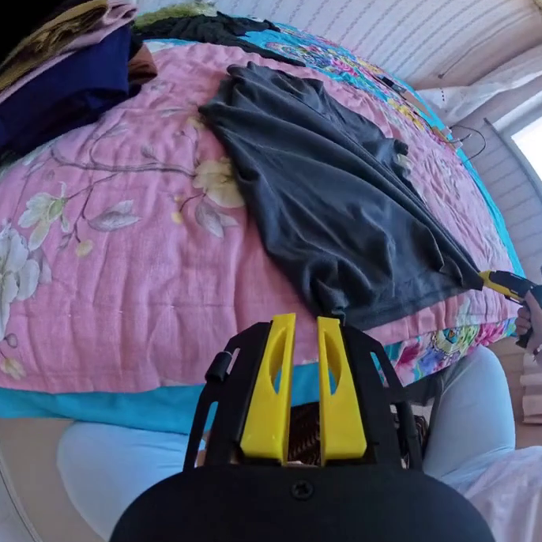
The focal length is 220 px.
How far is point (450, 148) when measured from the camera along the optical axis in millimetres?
1083

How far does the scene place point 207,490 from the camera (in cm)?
3.8

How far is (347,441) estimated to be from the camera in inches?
2.01

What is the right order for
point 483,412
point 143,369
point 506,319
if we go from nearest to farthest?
point 143,369
point 483,412
point 506,319

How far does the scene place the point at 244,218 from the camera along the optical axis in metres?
0.316

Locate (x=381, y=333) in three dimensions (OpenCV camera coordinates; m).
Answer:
(0.181, 0.100, 0.324)

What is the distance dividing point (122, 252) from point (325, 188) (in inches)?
12.64

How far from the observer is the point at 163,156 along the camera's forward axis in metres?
0.315

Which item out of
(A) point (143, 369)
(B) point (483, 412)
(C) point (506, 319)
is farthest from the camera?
(C) point (506, 319)

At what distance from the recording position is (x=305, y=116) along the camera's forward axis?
1.354 ft

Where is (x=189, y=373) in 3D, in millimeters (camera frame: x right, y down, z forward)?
(-101, 115, 238)

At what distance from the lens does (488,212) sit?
2.955ft

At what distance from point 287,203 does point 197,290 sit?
0.597 ft

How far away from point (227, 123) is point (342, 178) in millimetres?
234

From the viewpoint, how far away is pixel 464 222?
24.21 inches

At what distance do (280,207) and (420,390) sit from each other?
0.684 meters

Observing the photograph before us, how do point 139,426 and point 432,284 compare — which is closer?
point 139,426

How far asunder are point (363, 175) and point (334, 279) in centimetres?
26.0

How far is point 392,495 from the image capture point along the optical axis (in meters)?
0.030

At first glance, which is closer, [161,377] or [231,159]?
[161,377]

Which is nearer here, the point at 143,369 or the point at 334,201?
the point at 143,369

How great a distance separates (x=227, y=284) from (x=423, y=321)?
1.190 ft

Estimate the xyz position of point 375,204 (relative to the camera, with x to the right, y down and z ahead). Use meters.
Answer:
(0.198, -0.138, 0.400)
